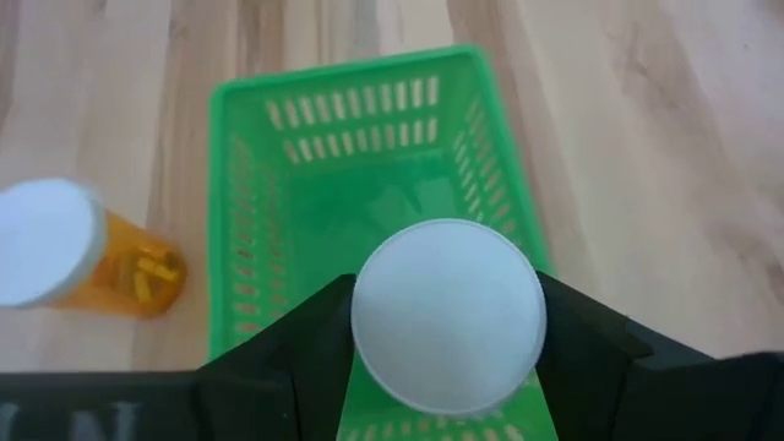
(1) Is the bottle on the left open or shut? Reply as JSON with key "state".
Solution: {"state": "shut"}
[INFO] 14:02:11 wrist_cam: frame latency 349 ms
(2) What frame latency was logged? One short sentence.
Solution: The logged frame latency was 349 ms.
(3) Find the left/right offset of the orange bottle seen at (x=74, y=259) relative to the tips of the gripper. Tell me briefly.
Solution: Just about 0.112 m left.
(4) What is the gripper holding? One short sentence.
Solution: The gripper is holding something with a round white top.
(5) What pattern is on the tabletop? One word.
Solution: Woodgrain
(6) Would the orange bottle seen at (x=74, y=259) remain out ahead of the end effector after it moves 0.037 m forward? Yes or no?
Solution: no
